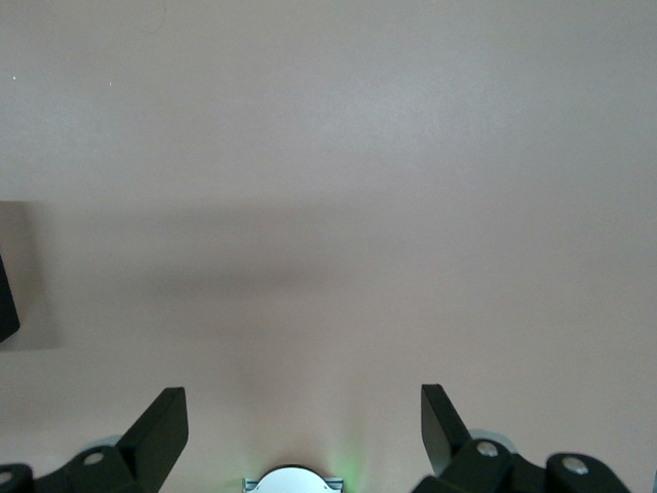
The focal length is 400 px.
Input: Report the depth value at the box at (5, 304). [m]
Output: 0.630 metres from the camera.
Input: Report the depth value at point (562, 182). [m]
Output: 0.606 metres from the camera.
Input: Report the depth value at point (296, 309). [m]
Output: 0.658 metres from the camera.
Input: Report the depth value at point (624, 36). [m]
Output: 0.557 metres from the camera.
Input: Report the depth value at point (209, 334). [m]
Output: 0.669 metres from the camera.
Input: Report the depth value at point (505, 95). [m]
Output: 0.577 metres from the camera.
